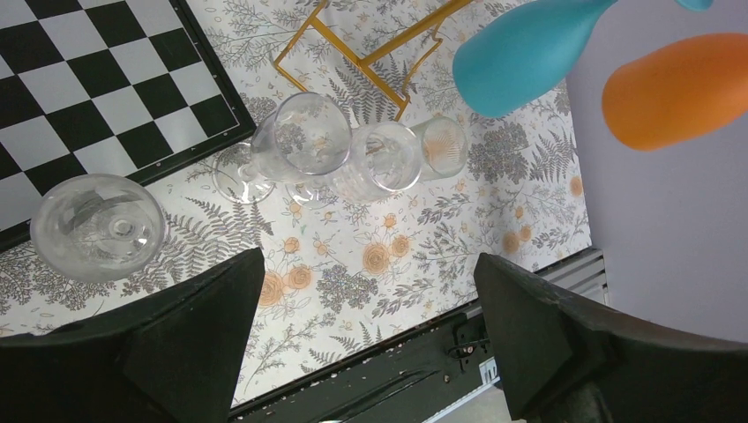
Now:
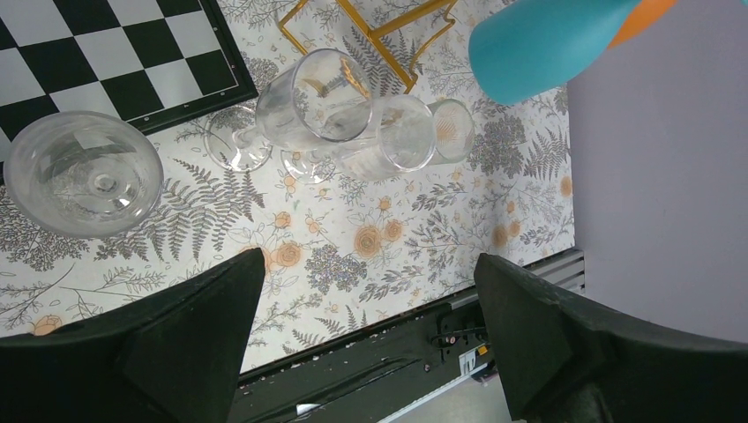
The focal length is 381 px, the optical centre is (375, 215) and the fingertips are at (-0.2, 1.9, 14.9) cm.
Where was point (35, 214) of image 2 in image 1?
[59, 263]
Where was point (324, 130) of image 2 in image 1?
[308, 166]
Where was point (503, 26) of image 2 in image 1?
[482, 45]
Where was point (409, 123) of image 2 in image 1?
[394, 147]
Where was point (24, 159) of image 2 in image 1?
[47, 216]
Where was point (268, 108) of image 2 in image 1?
[260, 148]
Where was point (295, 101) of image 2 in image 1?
[278, 142]
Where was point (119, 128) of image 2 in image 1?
[124, 183]
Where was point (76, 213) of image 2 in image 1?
[99, 257]
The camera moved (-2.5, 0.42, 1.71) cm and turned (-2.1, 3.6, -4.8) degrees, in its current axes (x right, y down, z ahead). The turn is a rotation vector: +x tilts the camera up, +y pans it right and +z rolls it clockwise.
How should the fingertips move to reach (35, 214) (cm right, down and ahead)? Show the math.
Same point in image 1: (59, 263)
Lens distortion: small, but there's too little parallax to triangulate reliably
Depth ≈ 14.8 cm
Right of the camera ≈ -13.4 cm
Down from the camera ≈ 0.0 cm
From the fingertips = (right, down, depth) - fingertips = (-13.4, 0.0, 14.8) - (-0.2, 1.9, 14.9) = (-13.2, -1.9, -0.1) cm
Between the fingers? no
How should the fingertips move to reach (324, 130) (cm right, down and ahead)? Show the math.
Same point in image 1: (308, 166)
Lens distortion: small
Without the rotation = (308, 166) rotated by (2.1, -3.6, 4.8) degrees = (288, 144)
Shift in x = 288 - 324 = -36 px
Pixels from centre = 288 - 375 = -87 px
Depth = (focal length × move right - pixels from centre × move ahead) / shift = (381 × (-2.5) - (-87) × 1.71) / (-36) = (-952.5 - (-148.77)) / (-36) = -803.73 / (-36) = 22.3 cm
Right of the camera = (x - centre x) × depth / focal length = (324 - 375) × 22.3 / 381 = -3.0 cm
Down from the camera = (y - centre y) × depth / focal length = (130 - 215) × 22.3 / 381 = -5.0 cm
From the fingertips = (right, down, depth) - fingertips = (-3.0, -5.0, 22.3) - (-0.2, 1.9, 14.9) = (-2.8, -6.9, 7.4) cm
Between the fingers? no
